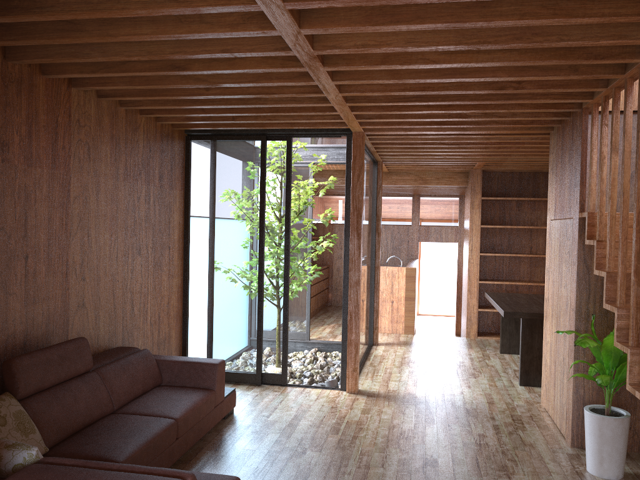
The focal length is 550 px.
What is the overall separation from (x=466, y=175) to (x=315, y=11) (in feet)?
19.5

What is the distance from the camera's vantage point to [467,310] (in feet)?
24.7

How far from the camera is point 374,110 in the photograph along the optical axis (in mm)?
3991

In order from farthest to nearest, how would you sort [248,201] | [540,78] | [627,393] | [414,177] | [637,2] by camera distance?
[414,177] → [248,201] → [627,393] → [540,78] → [637,2]

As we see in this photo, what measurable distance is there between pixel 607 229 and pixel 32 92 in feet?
11.6

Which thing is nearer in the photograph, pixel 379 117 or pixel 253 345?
pixel 379 117

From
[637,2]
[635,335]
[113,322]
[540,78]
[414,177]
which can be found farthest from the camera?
[414,177]

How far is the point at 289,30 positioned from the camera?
2376 millimetres

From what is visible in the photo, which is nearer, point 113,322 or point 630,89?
point 630,89

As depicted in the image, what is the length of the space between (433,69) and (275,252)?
8.11 ft

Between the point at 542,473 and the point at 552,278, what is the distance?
5.39 feet

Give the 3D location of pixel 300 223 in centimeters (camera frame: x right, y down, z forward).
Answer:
(-37, -25, 709)

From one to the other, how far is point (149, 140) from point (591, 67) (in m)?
3.22

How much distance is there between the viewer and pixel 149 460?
2.93m

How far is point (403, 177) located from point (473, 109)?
4219 mm

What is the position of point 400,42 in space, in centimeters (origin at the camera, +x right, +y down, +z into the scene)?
(33, -93, 257)

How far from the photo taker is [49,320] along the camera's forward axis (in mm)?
3328

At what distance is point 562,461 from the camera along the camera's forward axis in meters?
3.52

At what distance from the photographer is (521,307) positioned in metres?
5.47

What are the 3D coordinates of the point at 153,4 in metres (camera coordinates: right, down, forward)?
(-0.69, -0.94, 2.18)

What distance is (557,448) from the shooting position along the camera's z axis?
12.3 ft

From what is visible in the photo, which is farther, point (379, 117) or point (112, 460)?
point (379, 117)

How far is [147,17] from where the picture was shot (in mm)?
2487
